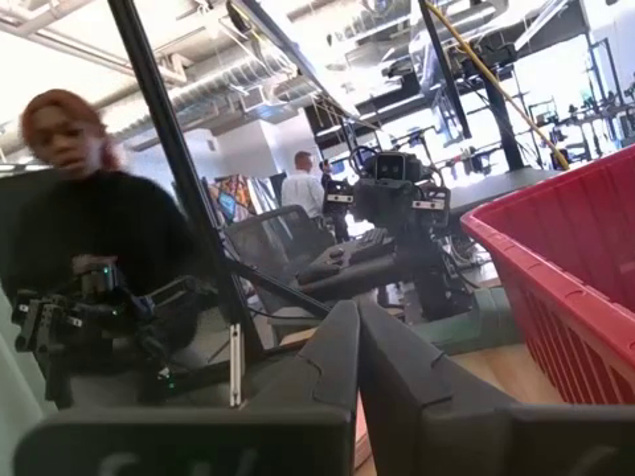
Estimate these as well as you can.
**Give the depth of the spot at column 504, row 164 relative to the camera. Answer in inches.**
58.3

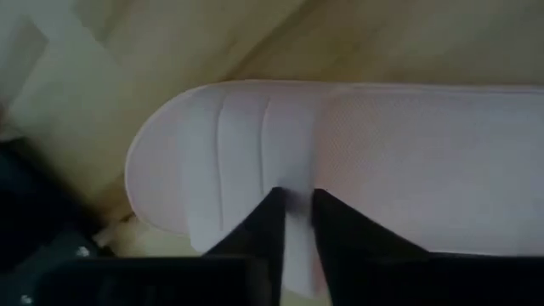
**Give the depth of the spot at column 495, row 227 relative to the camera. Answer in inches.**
5.0

